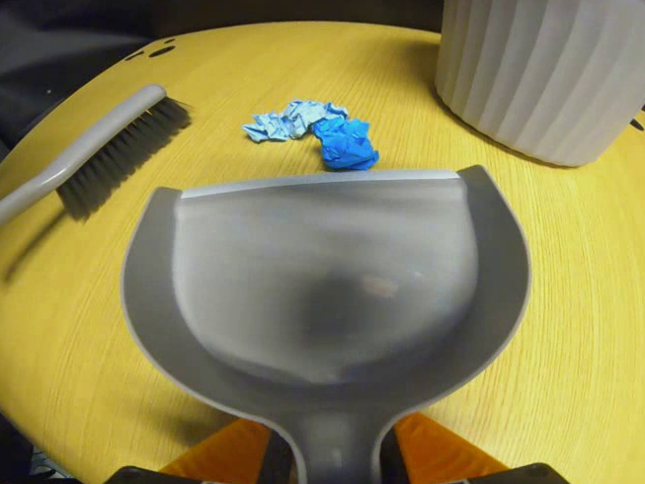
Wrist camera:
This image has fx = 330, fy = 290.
Input: how far the small broom at [70, 170] from pixel [535, 78]
(in inches)
Output: 13.1
Input: Which object, pixel [481, 109] or pixel [300, 230], has more distance to the camera?
Output: pixel [481, 109]
Input: depth from camera for the crumpled blue wad at [347, 145]
(in inches)
Output: 7.6
